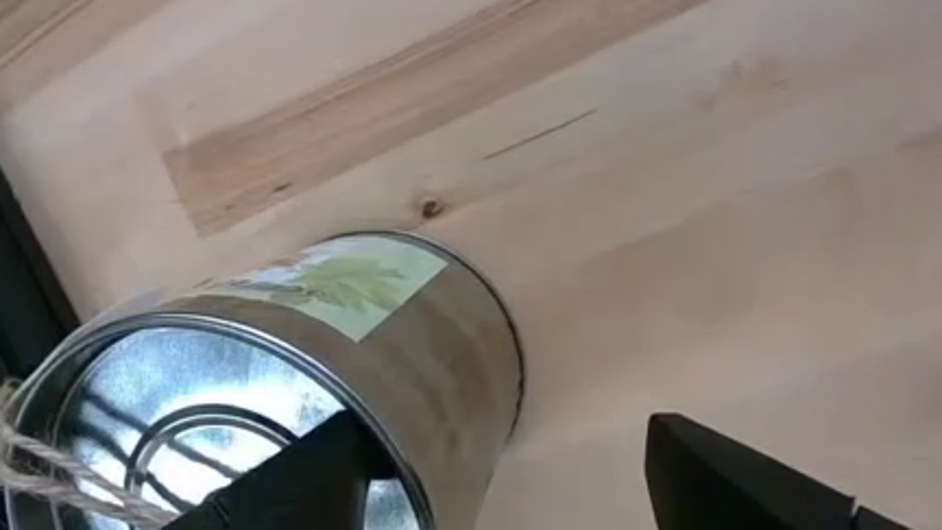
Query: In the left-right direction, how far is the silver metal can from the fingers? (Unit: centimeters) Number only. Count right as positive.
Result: -2.4
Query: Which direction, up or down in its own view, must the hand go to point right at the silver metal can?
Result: up
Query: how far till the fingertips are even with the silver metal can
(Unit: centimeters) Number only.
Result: 1.2
